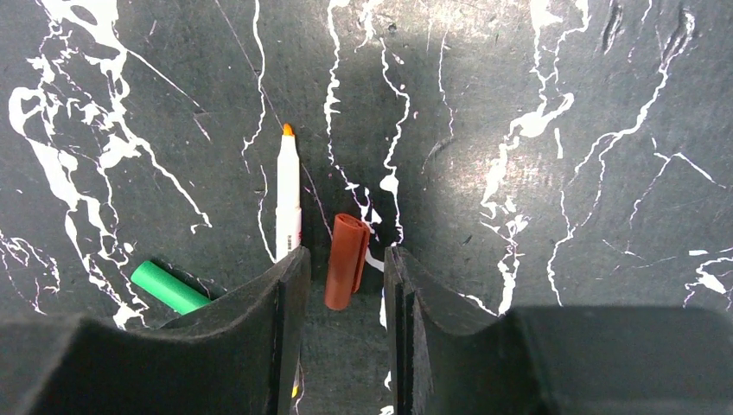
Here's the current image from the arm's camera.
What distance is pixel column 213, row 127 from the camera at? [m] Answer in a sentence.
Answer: Pixel column 213, row 127 is at a depth of 0.145 metres.
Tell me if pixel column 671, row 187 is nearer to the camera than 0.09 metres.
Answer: no
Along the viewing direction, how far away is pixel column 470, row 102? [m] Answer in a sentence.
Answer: Measured from the camera, pixel column 470, row 102 is 0.133 metres away.
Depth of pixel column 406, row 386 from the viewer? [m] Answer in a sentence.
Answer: Seen from the camera, pixel column 406, row 386 lies at a depth of 0.090 metres.
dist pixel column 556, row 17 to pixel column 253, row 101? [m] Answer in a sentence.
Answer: The straight-line distance between pixel column 556, row 17 and pixel column 253, row 101 is 0.108 metres.
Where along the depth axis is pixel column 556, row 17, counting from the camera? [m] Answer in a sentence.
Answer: The distance from the camera to pixel column 556, row 17 is 0.121 metres.
